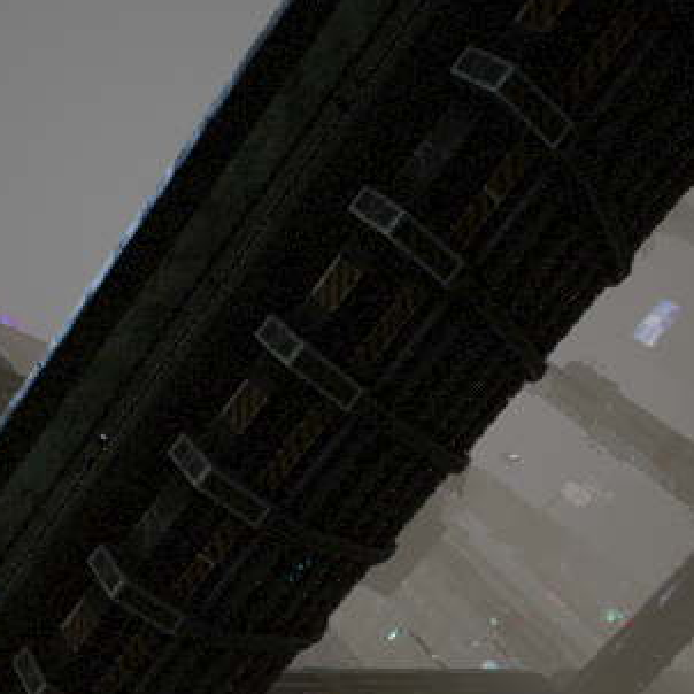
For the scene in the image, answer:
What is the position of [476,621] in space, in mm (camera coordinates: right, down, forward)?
(13711, 28937, 73366)

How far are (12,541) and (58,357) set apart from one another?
2.16 m

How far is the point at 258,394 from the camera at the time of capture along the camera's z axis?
6.51 meters

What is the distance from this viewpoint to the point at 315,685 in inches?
618

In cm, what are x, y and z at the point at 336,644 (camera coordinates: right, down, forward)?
(-61, 1800, 4183)

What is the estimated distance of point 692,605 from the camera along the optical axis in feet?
97.5

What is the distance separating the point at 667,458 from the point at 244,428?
135 ft

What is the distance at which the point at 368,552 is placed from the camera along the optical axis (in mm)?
7635

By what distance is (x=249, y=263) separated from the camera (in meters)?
6.78

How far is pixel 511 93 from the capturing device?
6.22m

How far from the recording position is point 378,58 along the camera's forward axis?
693 cm

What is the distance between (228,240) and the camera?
7.13 metres

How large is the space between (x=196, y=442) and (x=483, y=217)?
10.3ft

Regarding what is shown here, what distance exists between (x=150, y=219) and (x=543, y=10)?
355 cm

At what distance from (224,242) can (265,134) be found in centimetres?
100

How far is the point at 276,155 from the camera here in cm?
702

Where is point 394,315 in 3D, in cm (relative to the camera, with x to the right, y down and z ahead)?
(40, -21, 641)

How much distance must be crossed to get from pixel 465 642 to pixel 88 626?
2916 inches
